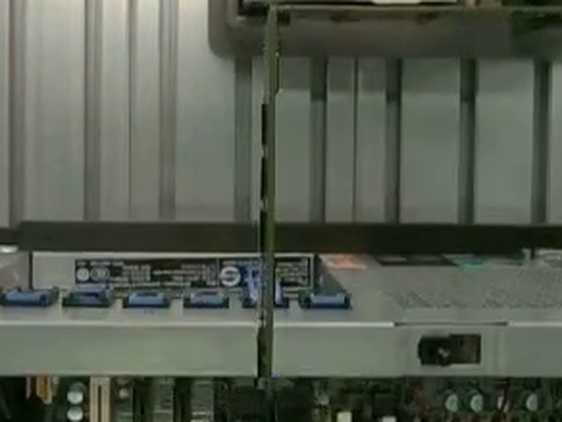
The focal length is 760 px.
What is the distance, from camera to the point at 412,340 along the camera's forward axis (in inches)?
9.45

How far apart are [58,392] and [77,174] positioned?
0.366ft

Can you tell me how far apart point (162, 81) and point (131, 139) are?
34 millimetres

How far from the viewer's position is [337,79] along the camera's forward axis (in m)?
0.401

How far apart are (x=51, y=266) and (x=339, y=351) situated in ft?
0.640

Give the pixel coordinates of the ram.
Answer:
(270, 185)

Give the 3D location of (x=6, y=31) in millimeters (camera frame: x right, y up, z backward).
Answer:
(-143, 93, -383)

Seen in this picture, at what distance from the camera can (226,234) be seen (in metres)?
0.386

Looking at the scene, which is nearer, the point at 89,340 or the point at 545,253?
the point at 89,340

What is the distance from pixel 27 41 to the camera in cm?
38.4

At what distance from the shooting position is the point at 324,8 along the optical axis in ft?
1.044

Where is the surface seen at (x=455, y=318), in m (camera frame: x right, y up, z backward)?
(0.055, -0.034, -0.248)

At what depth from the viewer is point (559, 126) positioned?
0.413 m

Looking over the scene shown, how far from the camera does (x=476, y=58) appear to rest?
0.404 metres

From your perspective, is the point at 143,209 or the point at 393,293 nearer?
the point at 393,293

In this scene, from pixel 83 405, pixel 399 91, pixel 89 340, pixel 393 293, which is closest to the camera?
pixel 89 340

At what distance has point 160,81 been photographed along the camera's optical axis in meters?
0.393

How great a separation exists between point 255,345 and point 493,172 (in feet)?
0.734
